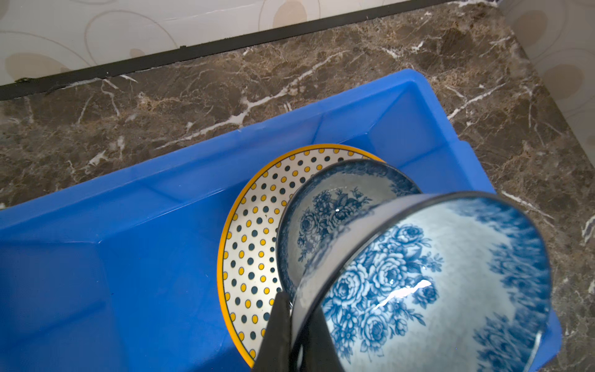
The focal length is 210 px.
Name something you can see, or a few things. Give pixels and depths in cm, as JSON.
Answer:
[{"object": "blue-white bowl", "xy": [418, 283], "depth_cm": 12.6}]

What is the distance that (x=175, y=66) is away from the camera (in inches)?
10.65

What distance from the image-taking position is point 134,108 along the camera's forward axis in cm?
25.2

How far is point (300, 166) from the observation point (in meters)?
0.21

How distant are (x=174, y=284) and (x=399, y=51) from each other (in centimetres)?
42.2

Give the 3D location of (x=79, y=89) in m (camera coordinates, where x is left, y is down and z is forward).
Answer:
(0.257, -0.108, 0.248)

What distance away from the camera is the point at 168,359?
202 mm

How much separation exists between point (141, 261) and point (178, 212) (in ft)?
0.18

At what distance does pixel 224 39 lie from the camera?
30.7 cm

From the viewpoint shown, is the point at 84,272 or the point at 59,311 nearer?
the point at 59,311

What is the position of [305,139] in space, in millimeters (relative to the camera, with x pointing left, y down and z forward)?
(-10, -43, 206)

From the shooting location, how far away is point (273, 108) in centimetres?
27.7

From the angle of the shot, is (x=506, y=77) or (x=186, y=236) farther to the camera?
(x=506, y=77)

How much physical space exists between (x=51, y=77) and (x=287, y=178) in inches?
12.78

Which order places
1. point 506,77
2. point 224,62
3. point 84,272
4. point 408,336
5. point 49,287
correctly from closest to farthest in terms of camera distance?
point 408,336
point 49,287
point 84,272
point 224,62
point 506,77

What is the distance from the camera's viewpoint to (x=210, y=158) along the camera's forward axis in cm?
15.8

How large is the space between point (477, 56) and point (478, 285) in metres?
0.40

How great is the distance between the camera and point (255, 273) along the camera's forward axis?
0.20 metres
